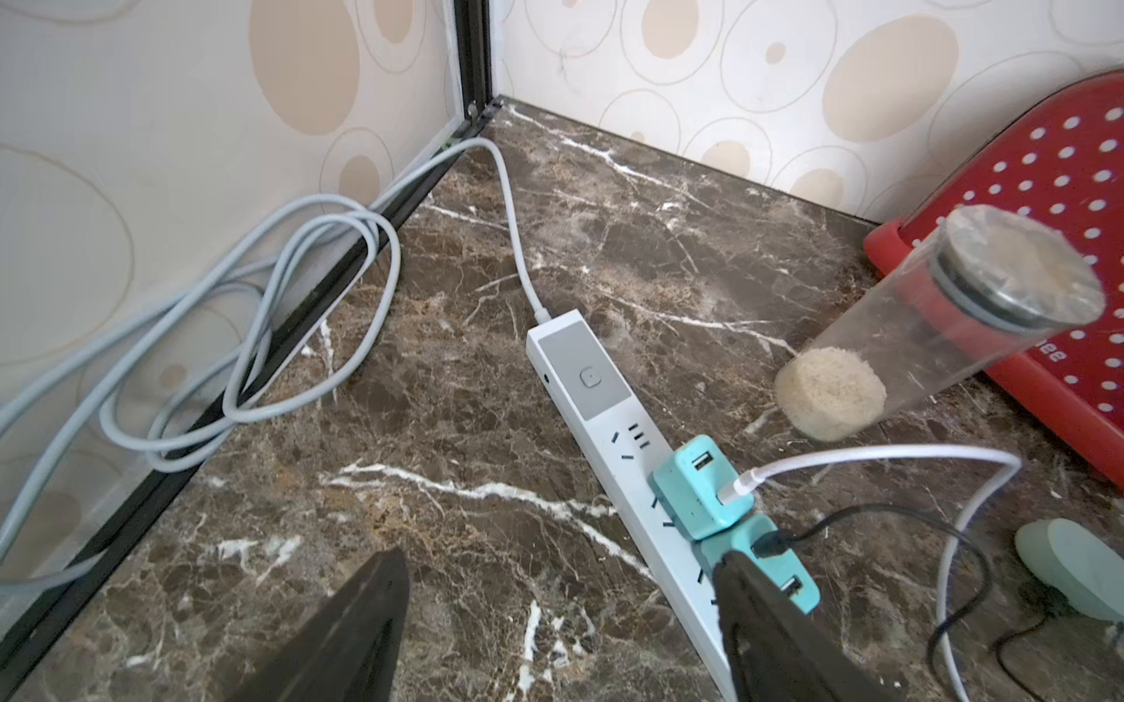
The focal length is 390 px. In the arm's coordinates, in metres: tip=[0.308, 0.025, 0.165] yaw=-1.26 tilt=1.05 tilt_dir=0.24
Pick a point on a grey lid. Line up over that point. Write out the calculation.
Grey lid: at (1021, 269)
Going straight down, the gripper lands at: (524, 601)
Gap right in the picture ~ 0.212 m
Gap up in the picture ~ 0.116 m
Picture right, in the arm's axes = (cos(yaw), sin(yaw)) = (cos(-1.26), sin(-1.26)) = (0.306, -0.952)
Picture up, in the arm's axes = (-sin(yaw), cos(yaw)) = (0.952, 0.306)
Move = gap right * picture right + gap up * picture up = 0.212 * (0.306, -0.952) + 0.116 * (0.952, 0.306) = (0.175, -0.166) m
Goal = tip + move = (0.308, 0.025) + (0.175, -0.166) = (0.483, -0.141) m
Distance to move = sqrt(0.175**2 + (-0.166)**2) = 0.241 m
Lined up before moving (within 0.02 m)? 0.241 >= 0.02, so no
